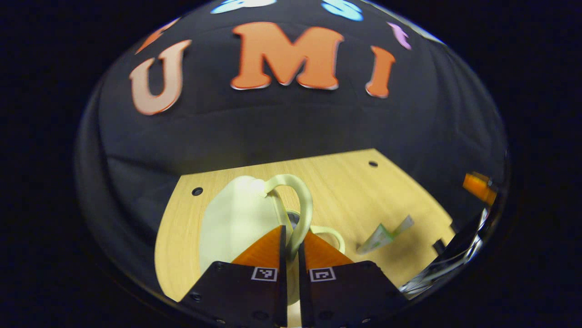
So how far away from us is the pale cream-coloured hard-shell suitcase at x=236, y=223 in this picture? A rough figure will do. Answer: 15 centimetres
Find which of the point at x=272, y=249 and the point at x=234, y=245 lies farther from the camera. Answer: the point at x=234, y=245
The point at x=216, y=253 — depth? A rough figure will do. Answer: 13 centimetres
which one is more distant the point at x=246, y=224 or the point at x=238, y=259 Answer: the point at x=246, y=224
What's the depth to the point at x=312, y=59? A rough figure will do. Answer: 35 centimetres
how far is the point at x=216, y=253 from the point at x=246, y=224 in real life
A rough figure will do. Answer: 6 centimetres
